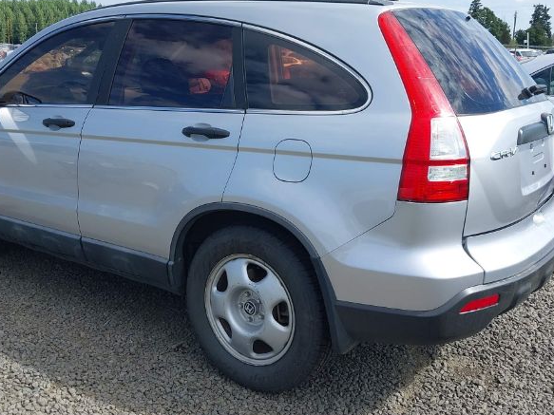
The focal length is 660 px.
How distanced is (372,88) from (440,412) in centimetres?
152

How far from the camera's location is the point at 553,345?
3783 mm

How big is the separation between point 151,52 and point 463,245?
1934 mm

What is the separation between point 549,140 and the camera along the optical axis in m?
3.37

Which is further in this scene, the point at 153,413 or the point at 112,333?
the point at 112,333

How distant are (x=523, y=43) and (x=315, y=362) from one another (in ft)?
222

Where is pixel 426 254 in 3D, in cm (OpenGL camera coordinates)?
(59, -19, -264)

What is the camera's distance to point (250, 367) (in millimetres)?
3201

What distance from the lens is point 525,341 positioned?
150 inches

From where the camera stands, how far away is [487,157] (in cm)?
272

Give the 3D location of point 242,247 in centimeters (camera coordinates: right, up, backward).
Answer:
(-16, -18, -304)

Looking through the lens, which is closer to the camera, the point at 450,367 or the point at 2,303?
the point at 450,367

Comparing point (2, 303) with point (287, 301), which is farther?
point (2, 303)

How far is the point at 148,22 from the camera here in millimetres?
3589

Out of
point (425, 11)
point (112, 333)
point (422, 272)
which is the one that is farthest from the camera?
point (112, 333)

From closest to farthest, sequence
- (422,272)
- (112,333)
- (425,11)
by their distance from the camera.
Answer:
(422,272)
(425,11)
(112,333)

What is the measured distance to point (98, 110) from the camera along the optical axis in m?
3.62

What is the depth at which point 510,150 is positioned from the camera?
2.87 meters

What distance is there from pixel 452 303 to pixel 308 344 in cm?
67

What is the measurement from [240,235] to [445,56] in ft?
4.01

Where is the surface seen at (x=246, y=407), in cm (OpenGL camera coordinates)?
(-14, -93, -310)

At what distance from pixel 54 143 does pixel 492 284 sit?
2514mm

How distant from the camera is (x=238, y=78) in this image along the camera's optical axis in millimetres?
3139
